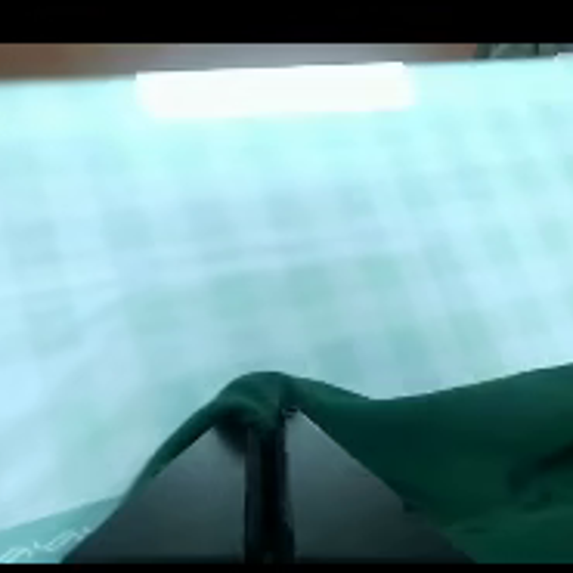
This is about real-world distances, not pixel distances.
d(the point at <255, 298>, the point at <20, 332>) = 19.7 cm
the point at <255, 298> depth (from camera) = 64.8 cm
the point at <20, 332> distance from lens = 56.1 cm
the point at <388, 178> distance to camera = 75.8 cm
farther from lens, the point at <422, 292> or the point at <119, 363> = The point at <422, 292>
the point at <215, 236> z distance from camera = 66.0 cm
depth of the point at <305, 230> = 69.7 cm
